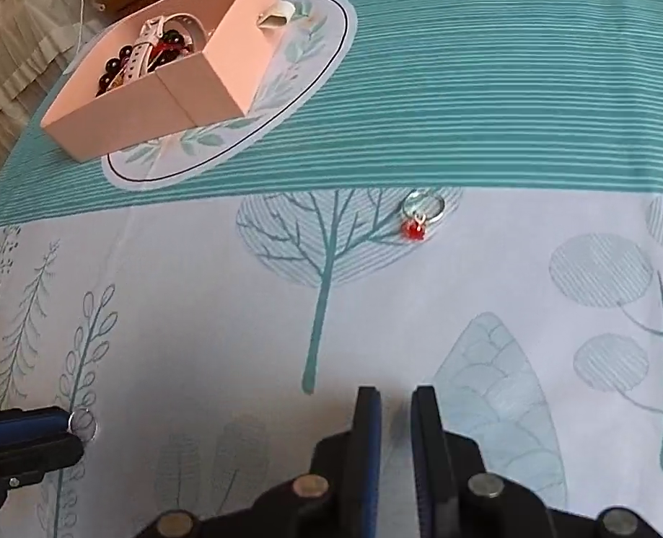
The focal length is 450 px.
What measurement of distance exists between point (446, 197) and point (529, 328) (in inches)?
2.40

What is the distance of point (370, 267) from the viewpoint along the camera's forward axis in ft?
0.533

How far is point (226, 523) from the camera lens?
73 millimetres

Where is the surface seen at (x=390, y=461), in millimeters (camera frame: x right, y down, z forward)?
(17, 60, 127)

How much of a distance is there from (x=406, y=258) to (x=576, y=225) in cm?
6.4

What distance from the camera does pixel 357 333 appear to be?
0.152m

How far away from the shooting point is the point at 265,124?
228 mm

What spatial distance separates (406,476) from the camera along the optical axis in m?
0.124

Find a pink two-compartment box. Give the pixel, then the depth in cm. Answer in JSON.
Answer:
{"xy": [161, 91], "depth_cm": 22.8}

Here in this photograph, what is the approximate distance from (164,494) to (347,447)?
0.103 m

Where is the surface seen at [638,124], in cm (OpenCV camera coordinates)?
(12.8, -6.4, 14.8)

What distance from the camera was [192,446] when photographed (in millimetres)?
155

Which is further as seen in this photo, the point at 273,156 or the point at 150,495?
the point at 273,156

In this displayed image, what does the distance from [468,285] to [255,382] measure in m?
0.084

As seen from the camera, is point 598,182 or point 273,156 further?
point 273,156

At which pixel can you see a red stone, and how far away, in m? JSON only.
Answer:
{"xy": [415, 231], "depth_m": 0.158}

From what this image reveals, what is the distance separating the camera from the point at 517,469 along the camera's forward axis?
0.112 m

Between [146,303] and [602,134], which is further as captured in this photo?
[146,303]

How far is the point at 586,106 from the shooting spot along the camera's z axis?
0.162m
